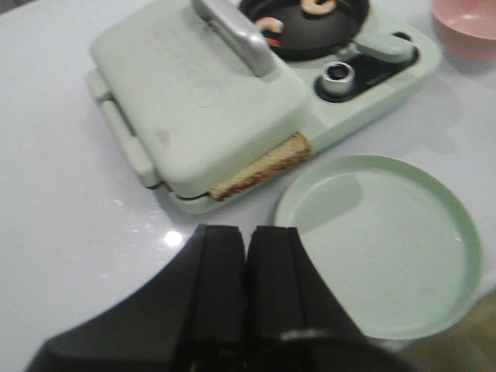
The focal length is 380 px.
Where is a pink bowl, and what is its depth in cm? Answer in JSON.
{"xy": [463, 22], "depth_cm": 52.1}
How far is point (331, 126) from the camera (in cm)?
39.3
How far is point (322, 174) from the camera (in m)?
0.414
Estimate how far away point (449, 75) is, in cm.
48.9
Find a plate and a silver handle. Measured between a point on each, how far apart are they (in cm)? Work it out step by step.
Plate: at (391, 242), depth ≈ 37.0 cm
Silver handle: at (235, 27), depth ≈ 35.5 cm
Difference across the image ≈ 25.3 cm
Depth difference = 37.0 - 35.5 = 1.5 cm
Straight-line distance = √(difference across the image² + depth difference²) = √(25.3² + 1.5²) = 25.3 cm
